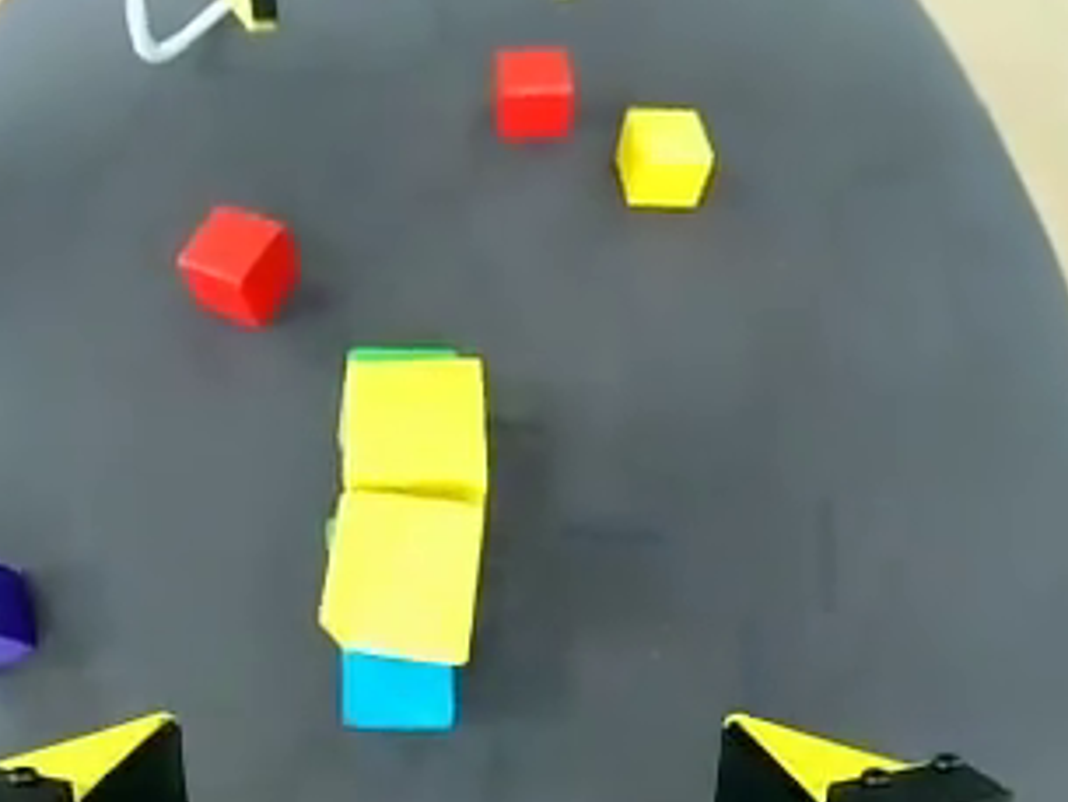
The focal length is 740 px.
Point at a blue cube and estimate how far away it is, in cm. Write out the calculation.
Location: (390, 695)
Endpoints: (341, 691), (453, 691)
Span in the image = 453 − 341 = 112 px
Real span ≈ 3.1 cm
Distance = focal length × real span / span in the image = 740 × 3.1 / 112 = 20.5 cm
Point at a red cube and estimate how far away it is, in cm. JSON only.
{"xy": [530, 75], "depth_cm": 28.9}
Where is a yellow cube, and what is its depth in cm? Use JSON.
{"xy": [660, 141], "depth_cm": 27.3}
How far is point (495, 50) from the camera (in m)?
0.34
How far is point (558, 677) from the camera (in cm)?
22.4
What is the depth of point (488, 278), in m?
0.28
